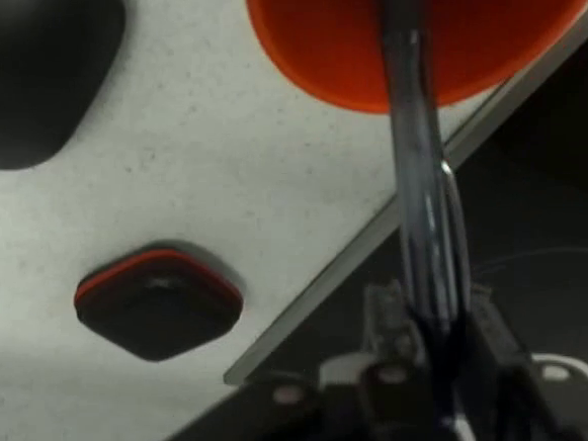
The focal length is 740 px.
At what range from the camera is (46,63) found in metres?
0.263

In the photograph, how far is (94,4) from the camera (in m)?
0.253

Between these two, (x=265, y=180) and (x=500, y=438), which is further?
(x=265, y=180)

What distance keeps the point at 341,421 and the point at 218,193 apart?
9.72 inches

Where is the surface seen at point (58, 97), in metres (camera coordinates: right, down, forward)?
(-0.086, -0.045, 0.274)

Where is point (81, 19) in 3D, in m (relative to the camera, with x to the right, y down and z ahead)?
(-0.072, -0.068, 0.254)

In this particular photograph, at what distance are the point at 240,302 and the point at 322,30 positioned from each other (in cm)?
23.6

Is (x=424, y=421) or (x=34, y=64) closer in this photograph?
(x=424, y=421)

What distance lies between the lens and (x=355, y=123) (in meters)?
0.335

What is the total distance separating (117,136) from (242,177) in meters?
0.062

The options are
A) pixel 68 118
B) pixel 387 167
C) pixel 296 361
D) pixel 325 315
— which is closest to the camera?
pixel 68 118

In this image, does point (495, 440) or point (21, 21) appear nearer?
point (495, 440)

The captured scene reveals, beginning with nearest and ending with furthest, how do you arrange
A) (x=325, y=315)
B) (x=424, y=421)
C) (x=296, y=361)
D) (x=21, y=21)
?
(x=424, y=421) < (x=21, y=21) < (x=325, y=315) < (x=296, y=361)

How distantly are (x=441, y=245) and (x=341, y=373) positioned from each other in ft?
0.119

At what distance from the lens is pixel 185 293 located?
377 millimetres

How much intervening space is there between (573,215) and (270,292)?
174 millimetres

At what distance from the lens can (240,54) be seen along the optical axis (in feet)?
0.978

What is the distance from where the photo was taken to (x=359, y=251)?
40.7cm

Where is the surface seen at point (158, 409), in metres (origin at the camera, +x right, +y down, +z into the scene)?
(-0.098, 0.136, 0.528)

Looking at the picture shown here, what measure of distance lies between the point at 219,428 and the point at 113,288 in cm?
27.7

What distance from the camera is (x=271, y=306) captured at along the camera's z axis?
1.459ft

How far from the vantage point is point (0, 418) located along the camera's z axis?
50.1 cm

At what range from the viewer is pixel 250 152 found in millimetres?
341
